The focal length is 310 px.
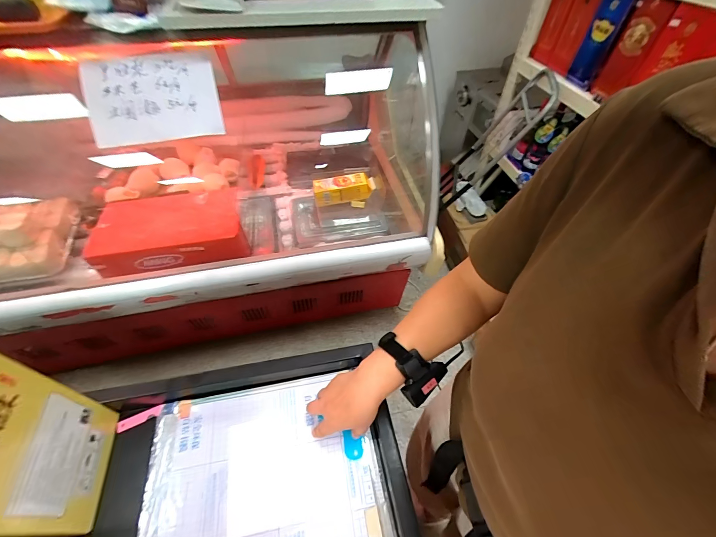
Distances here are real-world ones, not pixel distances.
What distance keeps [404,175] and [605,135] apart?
986 mm

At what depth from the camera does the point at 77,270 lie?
3.182 ft

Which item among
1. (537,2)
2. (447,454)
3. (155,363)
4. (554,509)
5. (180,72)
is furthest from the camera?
(155,363)

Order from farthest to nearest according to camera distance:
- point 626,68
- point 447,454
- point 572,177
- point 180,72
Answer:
1. point 626,68
2. point 180,72
3. point 447,454
4. point 572,177

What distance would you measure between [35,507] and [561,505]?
53.9cm

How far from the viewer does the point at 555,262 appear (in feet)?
0.765

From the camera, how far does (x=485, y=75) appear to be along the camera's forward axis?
5.069 feet

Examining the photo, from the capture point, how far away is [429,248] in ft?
3.332

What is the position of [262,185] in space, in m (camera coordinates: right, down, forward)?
(-0.398, -0.348, 1.298)

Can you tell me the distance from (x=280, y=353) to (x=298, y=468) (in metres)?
0.910

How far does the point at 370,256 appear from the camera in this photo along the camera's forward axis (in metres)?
0.994

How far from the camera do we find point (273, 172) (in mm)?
1326

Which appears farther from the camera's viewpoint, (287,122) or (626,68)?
(287,122)

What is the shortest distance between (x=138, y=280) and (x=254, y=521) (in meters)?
0.707

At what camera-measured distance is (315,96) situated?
1.273 meters

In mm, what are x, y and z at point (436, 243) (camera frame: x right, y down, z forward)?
(248, -81, 982)

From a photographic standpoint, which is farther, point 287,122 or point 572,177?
point 287,122

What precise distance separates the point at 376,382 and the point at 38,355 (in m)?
1.268

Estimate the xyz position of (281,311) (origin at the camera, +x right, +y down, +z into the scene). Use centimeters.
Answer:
(-31.9, 18.0, 129.0)

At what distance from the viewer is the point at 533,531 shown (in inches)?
8.27

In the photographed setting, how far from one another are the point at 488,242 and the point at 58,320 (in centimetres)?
111.7

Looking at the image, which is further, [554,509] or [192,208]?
[192,208]

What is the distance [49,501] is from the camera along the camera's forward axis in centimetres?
37.2
